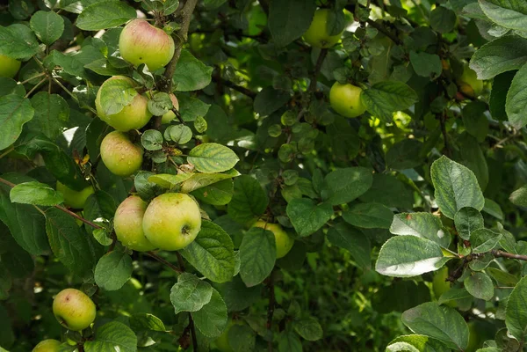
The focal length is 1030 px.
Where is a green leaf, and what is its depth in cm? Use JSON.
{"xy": [408, 257], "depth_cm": 107.8}
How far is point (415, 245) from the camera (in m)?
1.09
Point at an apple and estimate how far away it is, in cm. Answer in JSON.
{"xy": [172, 221], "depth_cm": 101.3}
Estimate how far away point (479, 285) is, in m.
1.11
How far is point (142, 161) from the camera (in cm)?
113.2
